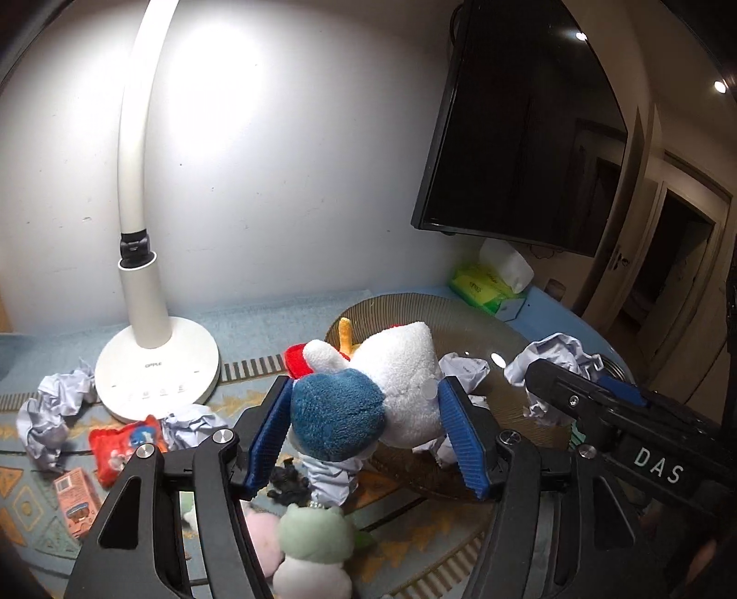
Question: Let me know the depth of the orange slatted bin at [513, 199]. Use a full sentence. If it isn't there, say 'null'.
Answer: null

Question: Find a white plush toy. Give the pixel, then the depth in centimeters. If it isn't there, say 'null'.
Answer: [396, 383], 10.4cm

Question: Who's closer to the camera, point [368, 232] or point [436, 510]? Use a full sentence.
Answer: Of point [368, 232] and point [436, 510], the one in front from the camera's view is point [436, 510].

